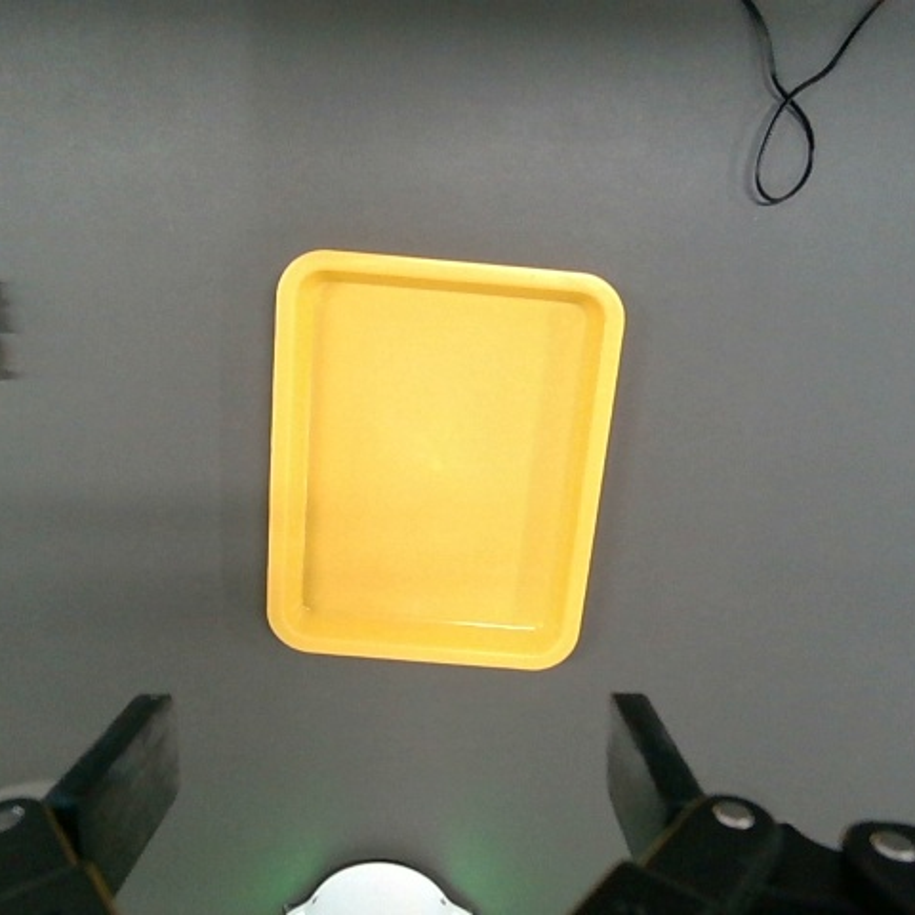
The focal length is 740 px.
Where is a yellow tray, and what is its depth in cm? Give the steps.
Location: (445, 389)
Endpoints: (419, 660), (455, 263)
Size in pixels = sqrt((455 - 419)^2 + (660 - 263)^2) = 399 px
Real size: about 33.5 cm
Distance = focal length * real size / size in pixels = 740 * 33.5 / 399 = 62.1 cm
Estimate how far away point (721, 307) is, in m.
0.590
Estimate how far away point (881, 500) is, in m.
0.628
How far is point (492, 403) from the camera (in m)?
0.608
